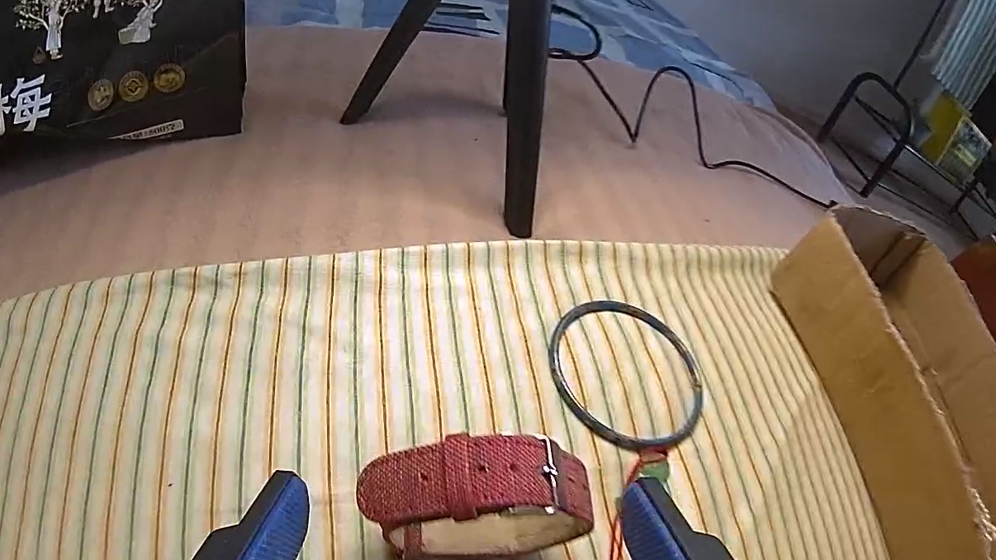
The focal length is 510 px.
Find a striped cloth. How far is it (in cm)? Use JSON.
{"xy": [65, 440], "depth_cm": 13.7}
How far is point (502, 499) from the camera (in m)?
0.110
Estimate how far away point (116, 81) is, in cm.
18.6
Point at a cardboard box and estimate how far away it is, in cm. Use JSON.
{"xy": [891, 329], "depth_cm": 16.7}
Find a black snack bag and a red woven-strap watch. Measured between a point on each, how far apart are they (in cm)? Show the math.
Black snack bag: at (101, 22), depth: about 16.5 cm
Red woven-strap watch: at (464, 496), depth: about 11.0 cm
Gap across the image: about 26.3 cm
Depth gap = 16.5 - 11.0 = 5.5 cm
Distance = sqrt(gap across the image^2 + depth gap^2) = sqrt(26.3^2 + 5.5^2) = 26.9 cm
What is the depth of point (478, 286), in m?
0.210
